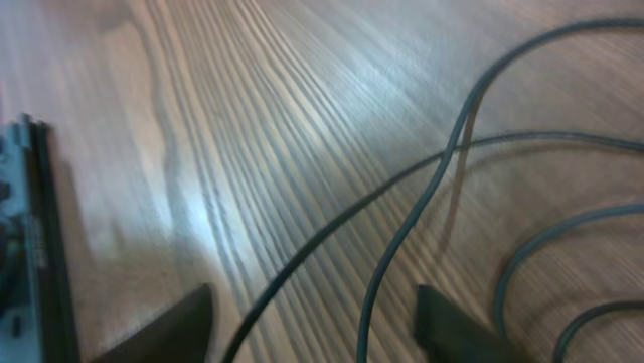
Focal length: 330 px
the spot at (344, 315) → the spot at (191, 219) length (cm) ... 12
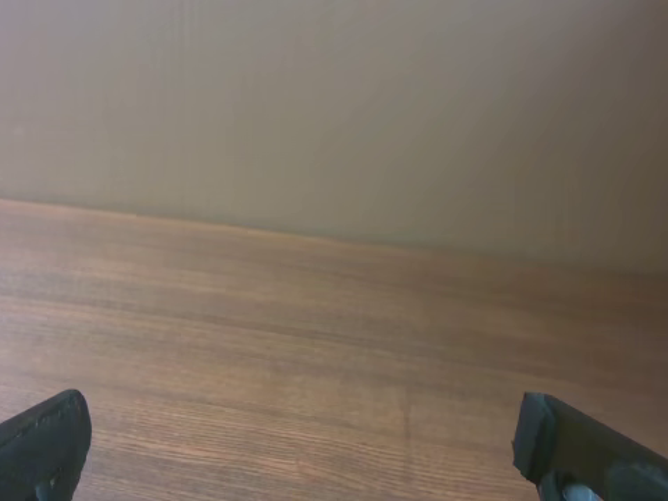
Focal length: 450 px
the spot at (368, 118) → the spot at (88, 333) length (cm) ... 40
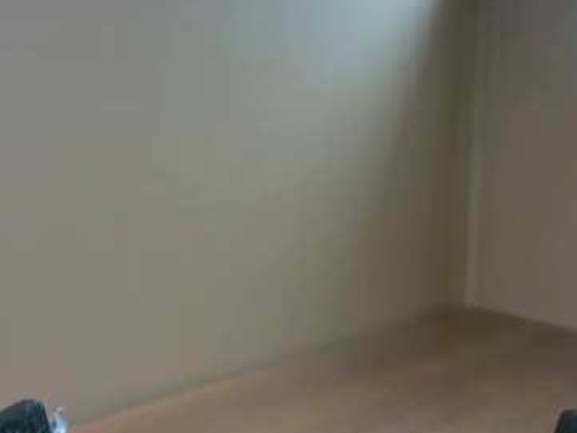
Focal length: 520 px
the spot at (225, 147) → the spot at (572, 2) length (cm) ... 67
